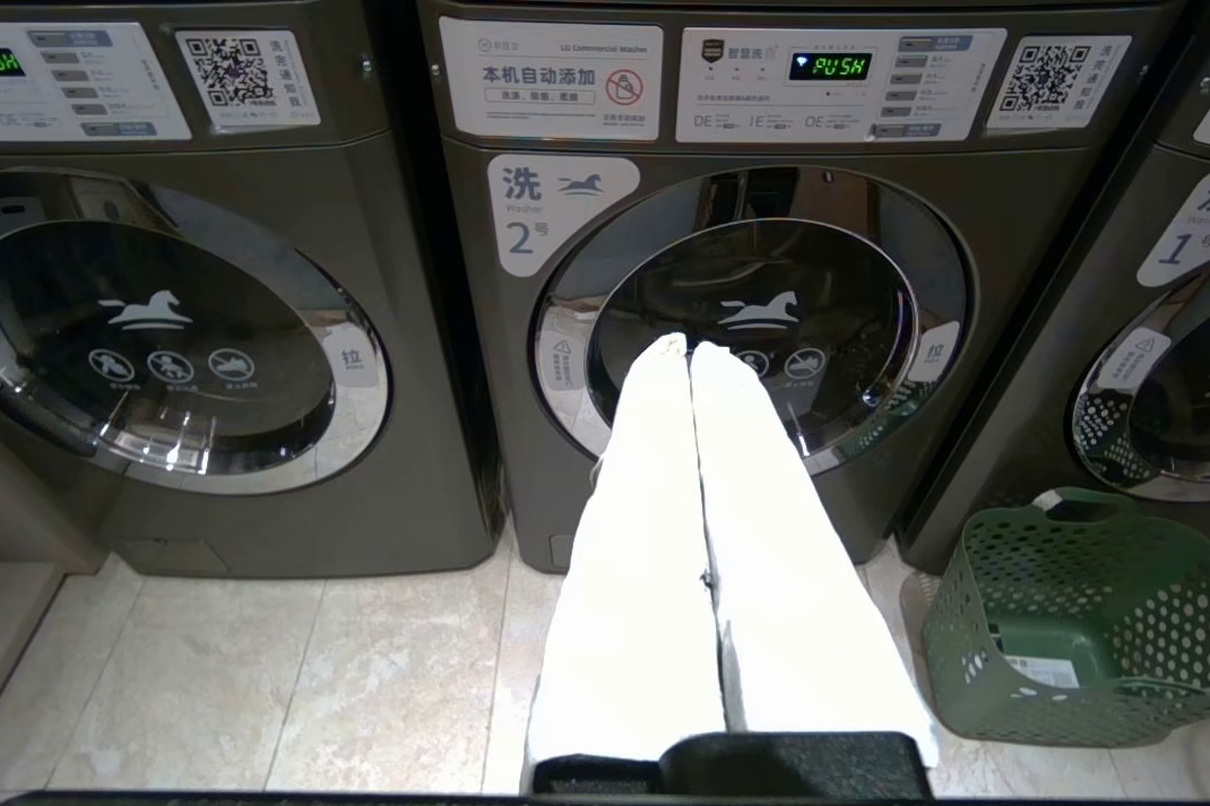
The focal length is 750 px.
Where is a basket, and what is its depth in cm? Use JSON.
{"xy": [1095, 621], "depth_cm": 129.0}
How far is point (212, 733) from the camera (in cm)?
121.2
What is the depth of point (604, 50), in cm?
64.6
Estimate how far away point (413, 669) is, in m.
1.282
